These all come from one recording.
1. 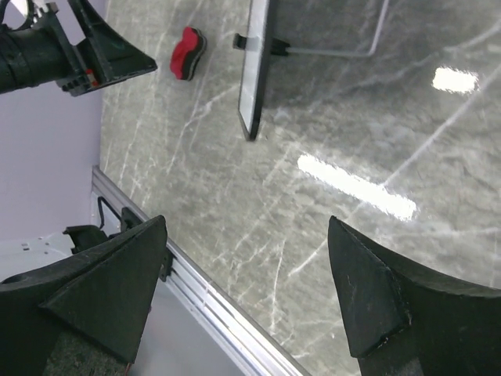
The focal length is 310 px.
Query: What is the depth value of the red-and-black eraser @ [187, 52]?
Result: about 43.4 cm
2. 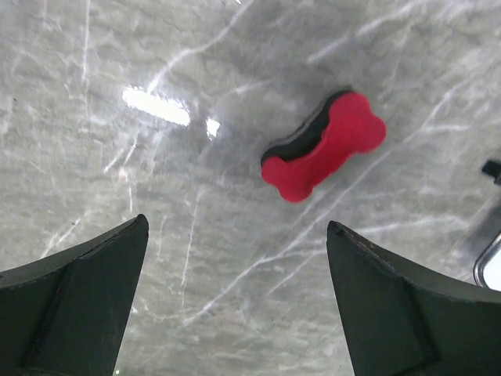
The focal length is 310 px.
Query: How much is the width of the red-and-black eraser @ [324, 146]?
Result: about 3.7 cm
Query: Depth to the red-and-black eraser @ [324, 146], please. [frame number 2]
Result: about 17.1 cm
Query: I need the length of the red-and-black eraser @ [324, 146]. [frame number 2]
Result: about 7.1 cm
